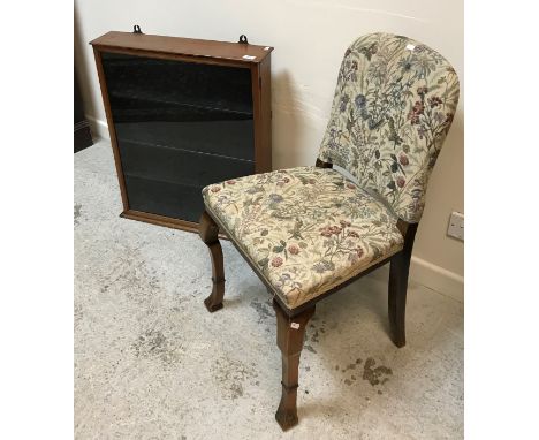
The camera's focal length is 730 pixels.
Input: Which one's further back, the carved wooden foot at 290,361 or the wall-mounted display cabinet?
Output: wall-mounted display cabinet
Input: I'd like to know the width of the wall-mounted display cabinet. Measure in feet. Leave out the unit.
Output: 2.0
Input: Could you tell me the width of the upholstered chair? Measure in feet. Leave out the unit.
Output: 1.7
Input: I need the length of the chair seat. Measure in feet. Leave out the unit.
Output: 1.9
